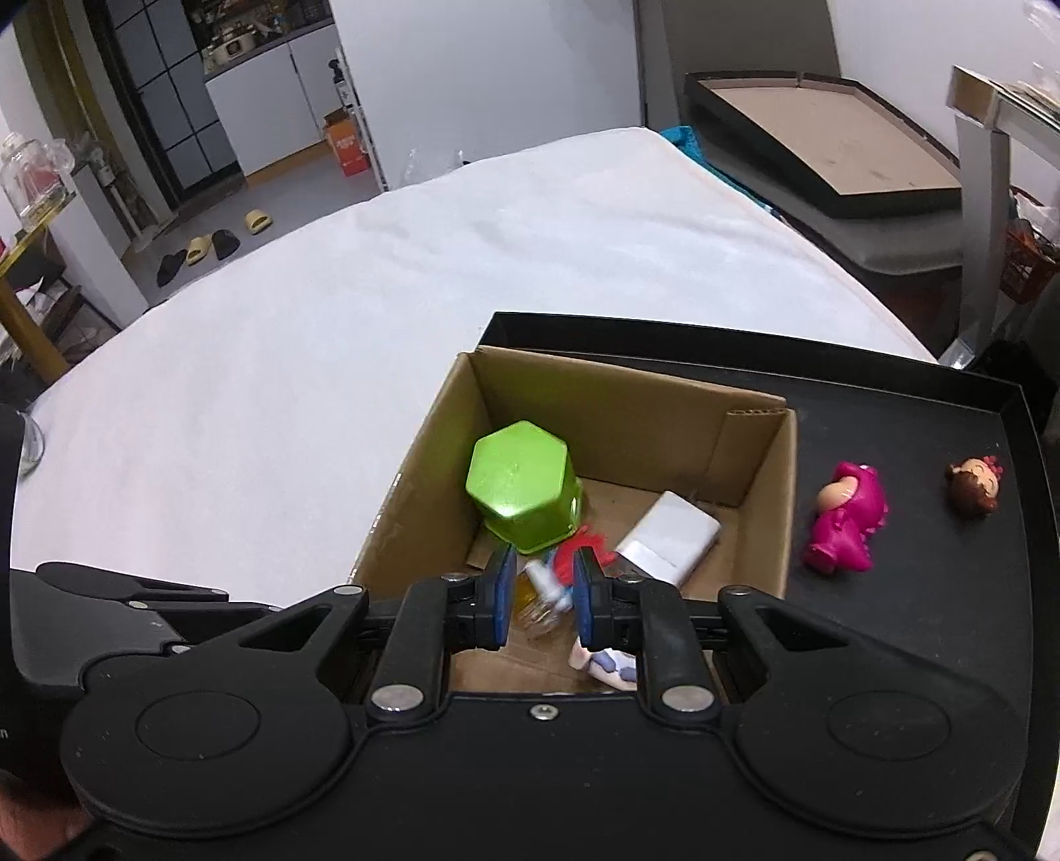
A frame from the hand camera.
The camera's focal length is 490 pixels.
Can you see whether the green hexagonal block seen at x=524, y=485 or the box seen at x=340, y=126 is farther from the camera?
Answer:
The box.
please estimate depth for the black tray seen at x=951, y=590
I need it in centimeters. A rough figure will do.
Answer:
22 cm.
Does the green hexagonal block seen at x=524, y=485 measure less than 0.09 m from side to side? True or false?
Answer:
True.
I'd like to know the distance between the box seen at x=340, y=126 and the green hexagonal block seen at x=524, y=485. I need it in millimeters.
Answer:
2216 mm.
